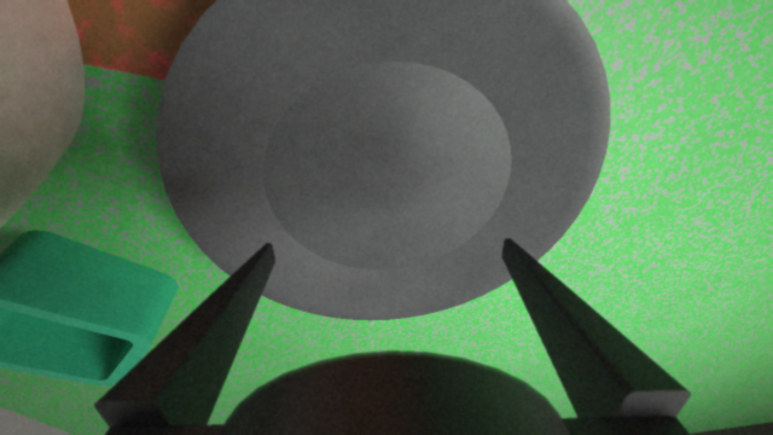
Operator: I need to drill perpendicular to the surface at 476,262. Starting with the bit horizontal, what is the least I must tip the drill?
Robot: approximately 71°
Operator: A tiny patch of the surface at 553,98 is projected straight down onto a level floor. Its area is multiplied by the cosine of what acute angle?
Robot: approximately 20°
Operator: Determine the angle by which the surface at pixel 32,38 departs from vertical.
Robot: approximately 8°
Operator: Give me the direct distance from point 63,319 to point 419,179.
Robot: approximately 19.3 centimeters
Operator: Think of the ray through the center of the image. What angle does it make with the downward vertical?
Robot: approximately 41°
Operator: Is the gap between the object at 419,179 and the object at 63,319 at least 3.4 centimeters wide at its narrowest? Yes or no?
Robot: yes
